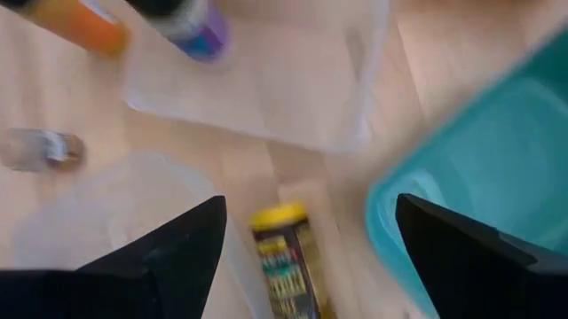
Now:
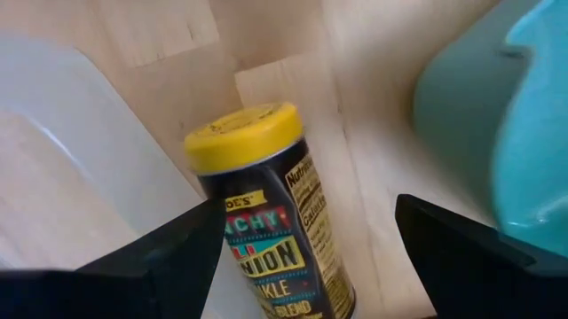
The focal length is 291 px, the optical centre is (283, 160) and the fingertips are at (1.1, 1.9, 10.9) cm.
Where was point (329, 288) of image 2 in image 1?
[321, 311]
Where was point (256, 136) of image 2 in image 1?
[283, 211]
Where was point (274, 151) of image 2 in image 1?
[291, 220]
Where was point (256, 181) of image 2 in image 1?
[281, 232]
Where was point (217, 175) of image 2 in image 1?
[263, 228]
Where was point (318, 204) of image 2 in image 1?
[313, 254]
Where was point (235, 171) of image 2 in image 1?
[271, 226]
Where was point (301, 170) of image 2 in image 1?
[304, 230]
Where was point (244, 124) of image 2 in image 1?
[278, 206]
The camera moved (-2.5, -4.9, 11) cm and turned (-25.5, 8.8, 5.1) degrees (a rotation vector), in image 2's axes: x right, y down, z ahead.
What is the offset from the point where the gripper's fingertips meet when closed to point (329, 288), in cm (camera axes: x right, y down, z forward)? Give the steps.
Same point in image 1: (321, 311)
Lens distortion: small
Without the rotation = (321, 311) rotated by (25.5, -8.8, -5.1) degrees = (280, 168)
Parallax in y = 168 − 288 = -120 px
Pixels from centre = 168 − 160 = 8 px
Depth = (focal length × move down − pixels from centre × move ahead) / parallax = (291 × (-4.9) − 8 × 11) / (-120) = (-1425.9 − 88) / (-120) = -1513.9 / (-120) = 12.6 cm
Right of the camera = (x − centre x) × depth / focal length = (329 − 283) × 12.6 / 291 = 2.0 cm
Down from the camera = (y − centre y) × depth / focal length = (288 − 160) × 12.6 / 291 = 5.5 cm
From the fingertips = (right, down, depth) − fingertips = (2.0, 5.5, 12.6) − (1.1, 1.9, 10.9) = (0.9, 3.6, 1.7) cm
Between the fingers? no
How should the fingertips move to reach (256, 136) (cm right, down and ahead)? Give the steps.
Same point in image 1: (283, 211)
Lens distortion: small
Without the rotation = (283, 211) rotated by (25.5, -8.8, -5.1) degrees = (235, 81)
Parallax in y = 81 − 136 = -55 px
Pixels from centre = 81 − 160 = -79 px
Depth = (focal length × move down − pixels from centre × move ahead) / parallax = (291 × (-4.9) − (-79) × 11) / (-55) = (-1425.9 − (-869)) / (-55) = -556.9 / (-55) = 10.1 cm
Right of the camera = (x − centre x) × depth / focal length = (256 − 283) × 10.1 / 291 = -0.9 cm
Down from the camera = (y − centre y) × depth / focal length = (136 − 160) × 10.1 / 291 = -0.8 cm
From the fingertips = (right, down, depth) − fingertips = (-0.9, -0.8, 10.1) − (1.1, 1.9, 10.9) = (-2.0, -2.7, -0.8) cm
Between the fingers? no
